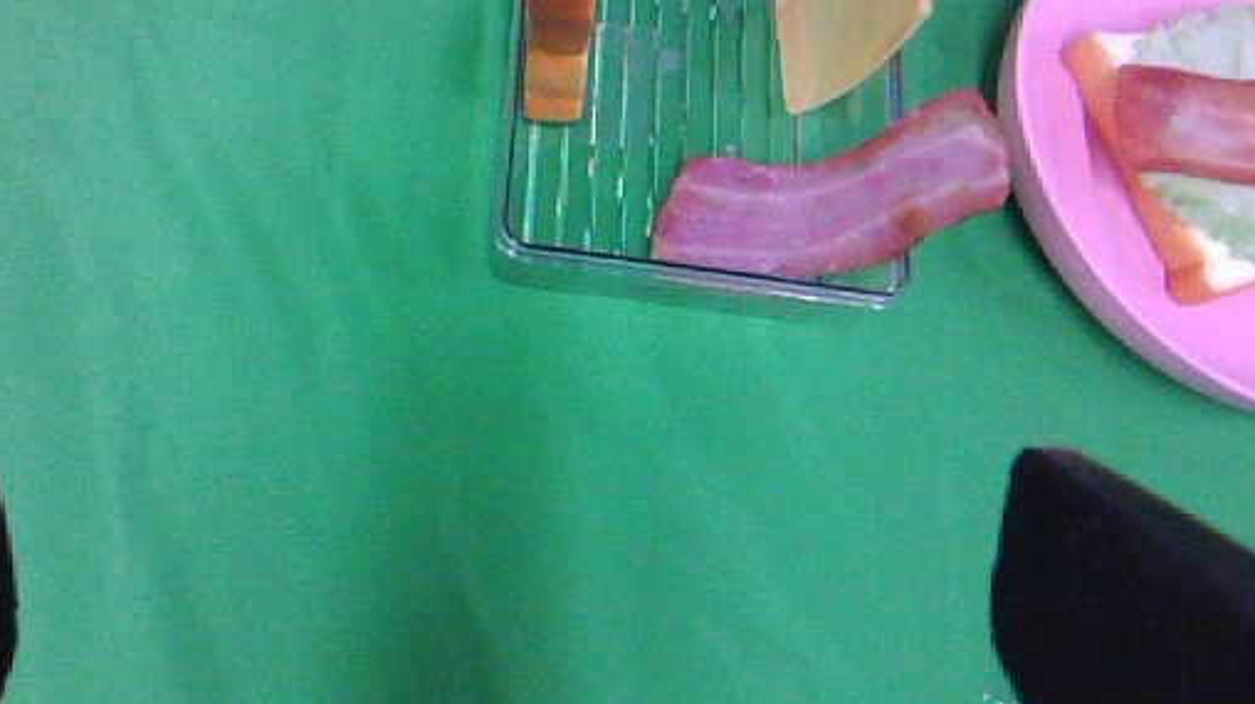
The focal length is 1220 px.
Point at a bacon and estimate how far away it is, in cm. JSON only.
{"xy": [858, 208], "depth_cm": 41.2}
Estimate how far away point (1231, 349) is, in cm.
45.2
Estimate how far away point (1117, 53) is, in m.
0.467
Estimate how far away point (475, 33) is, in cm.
44.8
